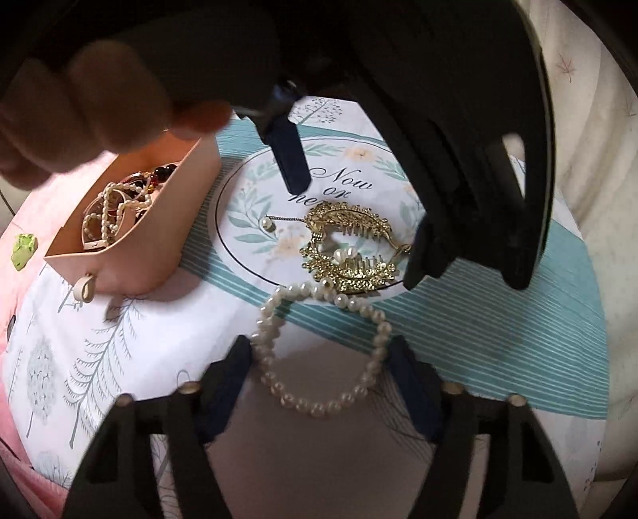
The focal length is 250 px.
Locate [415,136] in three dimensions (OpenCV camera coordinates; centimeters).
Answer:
(2.9, -4.2, 6.1)

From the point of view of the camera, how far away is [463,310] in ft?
0.442

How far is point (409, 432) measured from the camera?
0.099 metres

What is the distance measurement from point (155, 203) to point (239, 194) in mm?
82

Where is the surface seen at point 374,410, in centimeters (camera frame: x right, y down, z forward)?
(2.7, 6.8, 10.6)

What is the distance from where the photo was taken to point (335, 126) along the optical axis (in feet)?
0.873

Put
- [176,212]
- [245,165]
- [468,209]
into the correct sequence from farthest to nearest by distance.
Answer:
[245,165], [176,212], [468,209]

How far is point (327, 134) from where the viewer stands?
0.826ft

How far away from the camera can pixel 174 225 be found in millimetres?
147

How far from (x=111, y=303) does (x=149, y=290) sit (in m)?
0.043

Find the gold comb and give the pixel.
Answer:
(351, 255)

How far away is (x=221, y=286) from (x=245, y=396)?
6.9 centimetres

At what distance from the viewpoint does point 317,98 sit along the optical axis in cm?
33.7

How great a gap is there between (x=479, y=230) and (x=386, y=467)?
11.3 centimetres

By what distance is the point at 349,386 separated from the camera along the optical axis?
11.4 cm

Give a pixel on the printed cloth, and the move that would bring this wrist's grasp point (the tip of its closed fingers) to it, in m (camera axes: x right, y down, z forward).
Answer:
(498, 323), offset (0.118, -0.004, -0.001)

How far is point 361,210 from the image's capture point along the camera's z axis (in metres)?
0.175

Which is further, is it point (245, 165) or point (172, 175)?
point (245, 165)

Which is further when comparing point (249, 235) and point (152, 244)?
point (249, 235)
